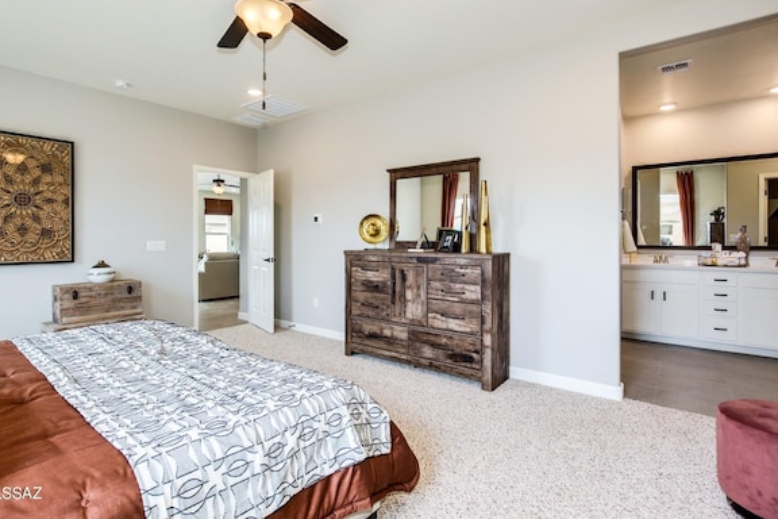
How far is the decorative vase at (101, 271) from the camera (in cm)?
408.2
